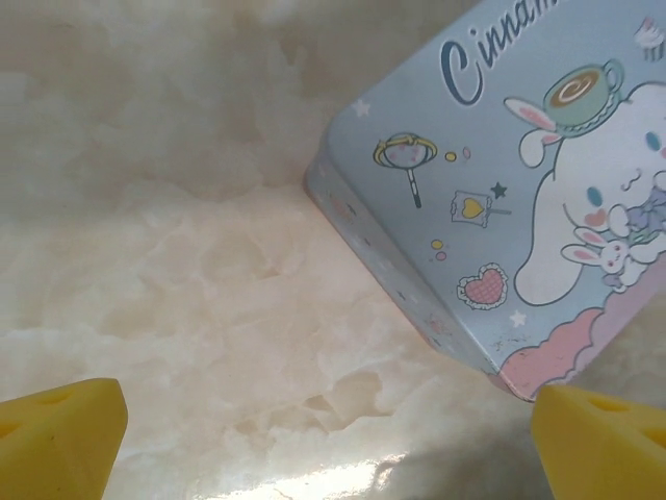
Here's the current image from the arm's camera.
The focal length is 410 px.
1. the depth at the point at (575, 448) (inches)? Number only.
3.1
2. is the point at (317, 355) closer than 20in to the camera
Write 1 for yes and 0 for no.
1
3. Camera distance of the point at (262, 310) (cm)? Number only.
20.2
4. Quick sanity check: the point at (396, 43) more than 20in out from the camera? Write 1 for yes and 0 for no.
0
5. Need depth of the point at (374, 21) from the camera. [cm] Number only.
21.5
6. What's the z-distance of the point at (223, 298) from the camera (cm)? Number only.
19.9
